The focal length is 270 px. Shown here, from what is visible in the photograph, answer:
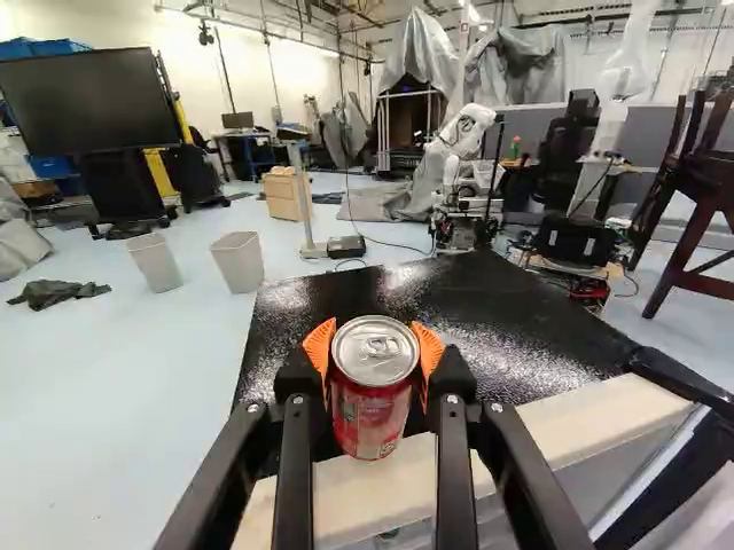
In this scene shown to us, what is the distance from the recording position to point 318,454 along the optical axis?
0.24 m

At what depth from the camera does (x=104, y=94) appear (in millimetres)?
2529

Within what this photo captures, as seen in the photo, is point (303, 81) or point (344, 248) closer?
point (344, 248)

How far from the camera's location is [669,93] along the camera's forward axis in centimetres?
523.9

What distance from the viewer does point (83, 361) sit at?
1437 millimetres

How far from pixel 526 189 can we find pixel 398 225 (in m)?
1.36

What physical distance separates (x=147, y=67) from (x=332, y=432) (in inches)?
150.43

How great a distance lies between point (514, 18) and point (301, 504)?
29.305 feet

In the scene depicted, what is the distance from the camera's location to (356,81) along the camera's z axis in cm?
757.6

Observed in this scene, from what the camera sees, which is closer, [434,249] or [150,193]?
[434,249]

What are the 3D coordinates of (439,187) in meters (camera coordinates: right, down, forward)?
(0.638, -1.030, 2.834)

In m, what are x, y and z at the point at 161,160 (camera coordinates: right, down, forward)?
(-3.145, -1.828, 3.919)

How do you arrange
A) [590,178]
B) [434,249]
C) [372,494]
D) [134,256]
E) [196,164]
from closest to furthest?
[372,494] < [590,178] < [134,256] < [434,249] < [196,164]

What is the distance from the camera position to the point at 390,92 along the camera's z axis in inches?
172.86

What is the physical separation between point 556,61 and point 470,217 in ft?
8.11

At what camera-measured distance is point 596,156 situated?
4.745ft

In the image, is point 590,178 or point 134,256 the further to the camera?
point 134,256

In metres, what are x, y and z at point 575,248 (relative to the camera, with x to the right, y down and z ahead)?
(0.993, -0.196, 1.375)

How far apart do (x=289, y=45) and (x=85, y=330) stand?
7.48 meters

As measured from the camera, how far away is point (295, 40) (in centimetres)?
596.5

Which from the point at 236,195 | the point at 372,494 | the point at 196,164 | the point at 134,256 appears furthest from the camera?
the point at 236,195

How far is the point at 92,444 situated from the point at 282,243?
6.992 feet

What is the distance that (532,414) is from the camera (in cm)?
25.3
